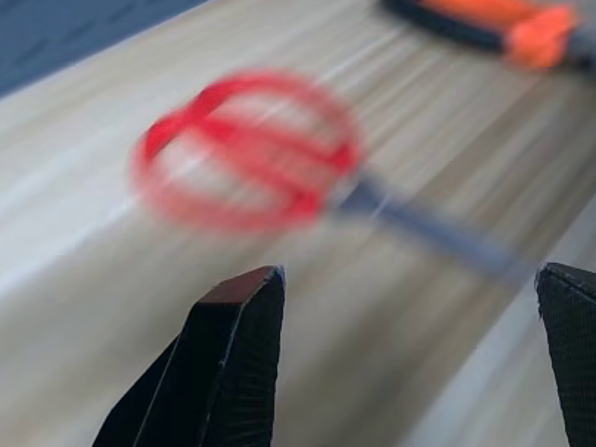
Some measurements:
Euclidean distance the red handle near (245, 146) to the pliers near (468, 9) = 16.1cm.
